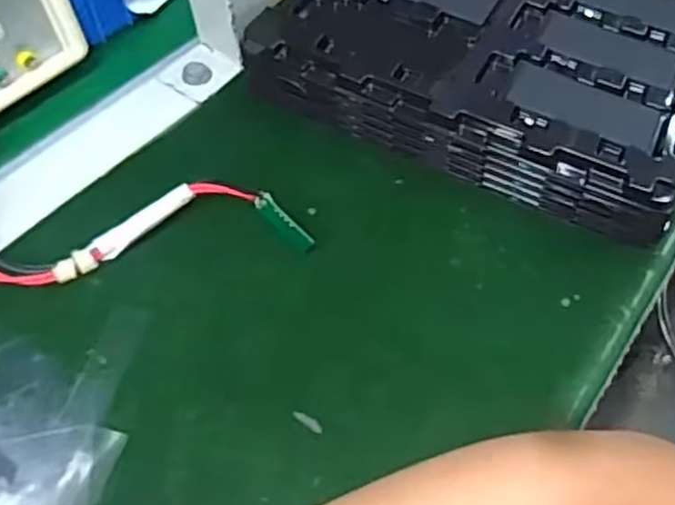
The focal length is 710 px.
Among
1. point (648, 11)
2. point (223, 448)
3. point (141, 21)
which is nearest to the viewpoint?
point (223, 448)

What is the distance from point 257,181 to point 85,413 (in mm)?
158

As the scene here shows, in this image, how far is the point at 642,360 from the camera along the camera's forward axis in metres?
1.06

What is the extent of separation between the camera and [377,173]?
0.45m

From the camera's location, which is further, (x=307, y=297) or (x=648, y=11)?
(x=648, y=11)

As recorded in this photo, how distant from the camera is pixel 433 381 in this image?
0.37 m

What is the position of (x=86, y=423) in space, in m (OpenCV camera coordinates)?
(-0.113, 0.077, 0.373)

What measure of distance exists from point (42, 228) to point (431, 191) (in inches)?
8.65

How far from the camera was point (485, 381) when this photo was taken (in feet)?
1.21

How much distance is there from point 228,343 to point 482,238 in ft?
0.49

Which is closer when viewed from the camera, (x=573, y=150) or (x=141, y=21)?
(x=573, y=150)

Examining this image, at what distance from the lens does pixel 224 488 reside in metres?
0.35

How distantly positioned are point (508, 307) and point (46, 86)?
31.9 cm

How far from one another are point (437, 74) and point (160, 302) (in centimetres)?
19.9

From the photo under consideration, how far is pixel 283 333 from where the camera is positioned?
38.5cm

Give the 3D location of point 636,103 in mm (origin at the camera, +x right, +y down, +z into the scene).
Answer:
(182, -90, 405)

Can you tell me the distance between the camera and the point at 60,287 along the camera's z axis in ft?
1.34

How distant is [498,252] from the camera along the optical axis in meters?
0.41

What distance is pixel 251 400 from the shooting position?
1.209 ft

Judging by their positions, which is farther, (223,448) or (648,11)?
(648,11)

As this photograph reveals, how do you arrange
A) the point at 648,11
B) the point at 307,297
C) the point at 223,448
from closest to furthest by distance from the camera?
1. the point at 223,448
2. the point at 307,297
3. the point at 648,11

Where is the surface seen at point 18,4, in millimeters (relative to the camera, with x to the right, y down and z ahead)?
(-182, -146, 434)

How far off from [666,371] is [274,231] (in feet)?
2.79
